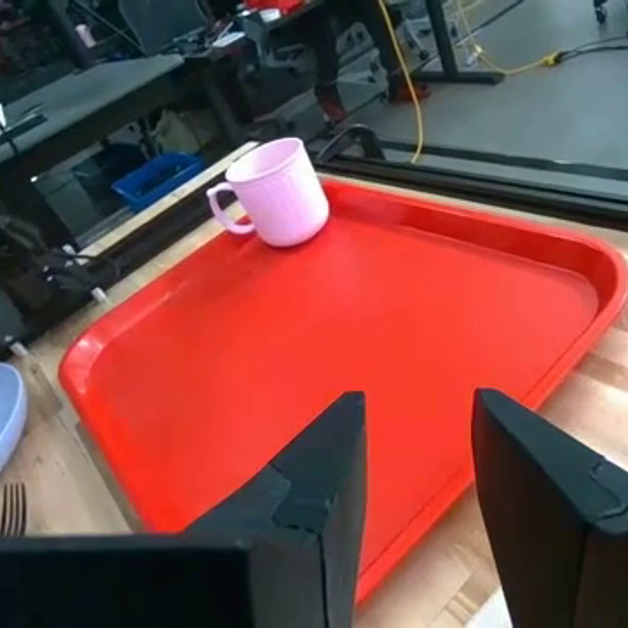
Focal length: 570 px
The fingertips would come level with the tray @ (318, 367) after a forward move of 310 mm.
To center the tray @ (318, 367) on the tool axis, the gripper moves 46 mm to the left and 141 mm down.
